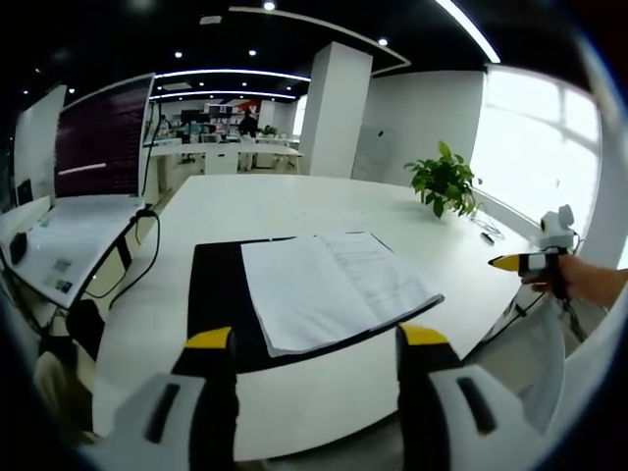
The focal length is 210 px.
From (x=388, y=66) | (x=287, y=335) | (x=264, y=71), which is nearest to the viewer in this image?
(x=287, y=335)

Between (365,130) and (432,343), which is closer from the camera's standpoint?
(432,343)

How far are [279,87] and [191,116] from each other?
307.5cm

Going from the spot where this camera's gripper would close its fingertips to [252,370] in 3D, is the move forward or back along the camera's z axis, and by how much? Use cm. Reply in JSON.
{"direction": "forward", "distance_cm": 9.8}

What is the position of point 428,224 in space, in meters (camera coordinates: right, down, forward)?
(0.494, -0.050, 0.815)

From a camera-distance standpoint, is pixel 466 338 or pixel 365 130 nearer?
pixel 466 338

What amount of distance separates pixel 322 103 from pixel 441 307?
2.920 meters

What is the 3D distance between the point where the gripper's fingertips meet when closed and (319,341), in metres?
0.178

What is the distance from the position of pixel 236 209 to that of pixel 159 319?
1.500 feet

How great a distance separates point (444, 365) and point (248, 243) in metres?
0.465

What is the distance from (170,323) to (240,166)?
4778 mm

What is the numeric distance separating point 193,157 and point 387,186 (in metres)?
5.231

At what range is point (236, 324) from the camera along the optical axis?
10.74 inches

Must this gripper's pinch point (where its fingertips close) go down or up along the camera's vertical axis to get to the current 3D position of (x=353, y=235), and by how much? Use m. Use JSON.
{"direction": "up", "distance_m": 0.060}

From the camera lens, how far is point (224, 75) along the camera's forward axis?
13.330 ft

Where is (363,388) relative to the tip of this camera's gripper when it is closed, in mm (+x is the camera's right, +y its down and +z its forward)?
(58, 140, 94)

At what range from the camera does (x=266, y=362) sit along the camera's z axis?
228 mm

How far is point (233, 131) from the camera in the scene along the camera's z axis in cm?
416.6

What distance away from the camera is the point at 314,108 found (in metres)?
2.669

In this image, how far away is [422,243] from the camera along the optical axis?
0.622m

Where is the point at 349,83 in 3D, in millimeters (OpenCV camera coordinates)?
(499, -2244, 2427)

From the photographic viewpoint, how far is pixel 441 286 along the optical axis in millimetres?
428

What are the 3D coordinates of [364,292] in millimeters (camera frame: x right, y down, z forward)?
(90, 107, 367)

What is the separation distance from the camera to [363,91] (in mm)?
2556

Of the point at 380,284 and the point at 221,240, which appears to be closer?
the point at 380,284

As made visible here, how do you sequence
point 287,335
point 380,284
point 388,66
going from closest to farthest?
point 287,335 < point 380,284 < point 388,66

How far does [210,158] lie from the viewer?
203.2cm
